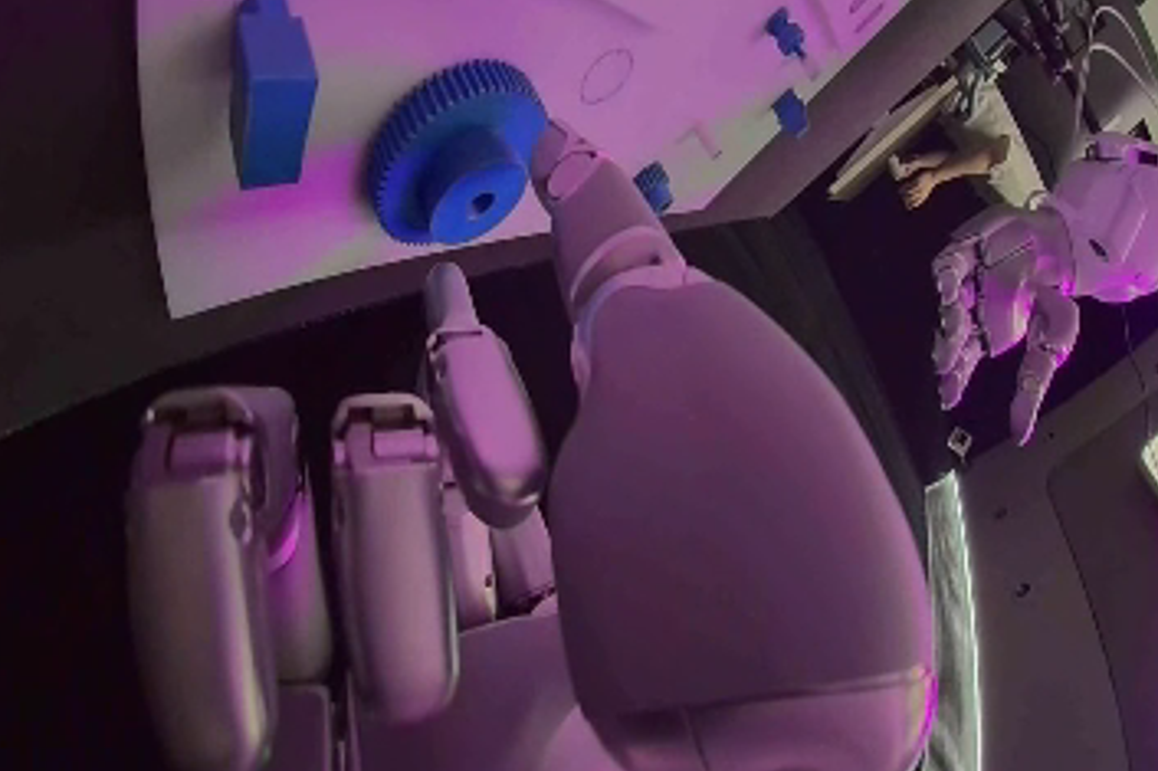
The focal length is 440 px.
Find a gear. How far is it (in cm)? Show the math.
Position in the image: (454, 159)
Endpoints: (383, 229), (529, 83)
Apparent size = sqrt((529 - 383)^2 + (229 - 83)^2) = 206 px
Actual size ≈ 5.8 cm
Distance = focal length * actual size / apparent size = 440 * 5.8 / 206 = 12.4 cm
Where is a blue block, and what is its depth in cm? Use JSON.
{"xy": [270, 90], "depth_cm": 6.1}
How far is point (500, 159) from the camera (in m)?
0.126
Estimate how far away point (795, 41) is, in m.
0.183
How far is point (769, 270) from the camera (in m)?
1.374
